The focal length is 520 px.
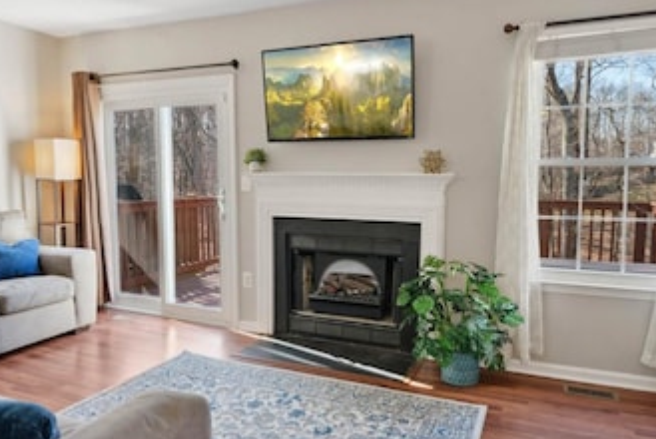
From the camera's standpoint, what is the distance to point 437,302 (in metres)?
3.01

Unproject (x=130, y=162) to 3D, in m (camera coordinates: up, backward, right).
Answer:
(0.49, -4.49, -1.70)

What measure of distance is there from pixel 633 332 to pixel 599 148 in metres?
1.06

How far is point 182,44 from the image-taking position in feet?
13.3

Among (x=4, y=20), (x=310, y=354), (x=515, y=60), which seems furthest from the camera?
(x=4, y=20)

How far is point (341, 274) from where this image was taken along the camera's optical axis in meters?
3.72

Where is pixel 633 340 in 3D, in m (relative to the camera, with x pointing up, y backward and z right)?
(-0.68, -2.88, 1.72)

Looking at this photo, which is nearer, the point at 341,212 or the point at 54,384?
the point at 54,384

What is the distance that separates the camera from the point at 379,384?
2.98 m

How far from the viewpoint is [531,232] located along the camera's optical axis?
9.83ft

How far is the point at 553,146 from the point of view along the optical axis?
3062mm

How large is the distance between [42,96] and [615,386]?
15.9 ft

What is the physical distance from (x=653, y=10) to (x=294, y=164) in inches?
91.7

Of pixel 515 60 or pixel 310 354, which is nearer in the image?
pixel 515 60

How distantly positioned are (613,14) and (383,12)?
1.34 meters

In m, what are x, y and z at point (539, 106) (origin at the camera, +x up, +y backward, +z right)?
(0.65, -2.97, 1.23)

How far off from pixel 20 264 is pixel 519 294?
133 inches

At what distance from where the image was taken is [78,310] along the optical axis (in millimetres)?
3854

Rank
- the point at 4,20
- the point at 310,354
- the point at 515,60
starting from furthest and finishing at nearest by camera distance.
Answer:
1. the point at 4,20
2. the point at 310,354
3. the point at 515,60

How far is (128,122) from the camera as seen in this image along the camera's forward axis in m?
4.47

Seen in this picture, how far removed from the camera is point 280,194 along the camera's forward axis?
3747mm

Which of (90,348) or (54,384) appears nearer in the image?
(54,384)

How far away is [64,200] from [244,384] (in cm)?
273
